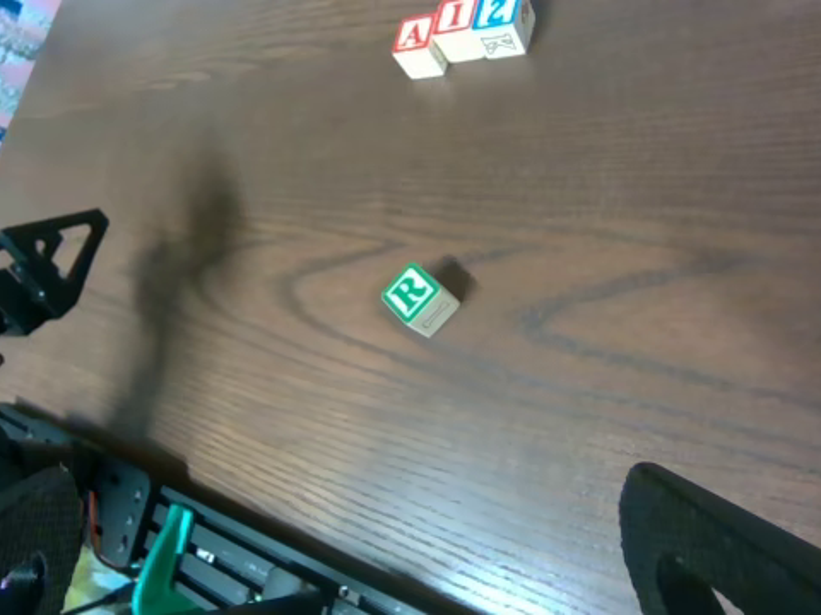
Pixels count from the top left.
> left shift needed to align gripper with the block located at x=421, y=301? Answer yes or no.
no
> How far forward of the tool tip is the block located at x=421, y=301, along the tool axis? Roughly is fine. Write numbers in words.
twenty-three centimetres
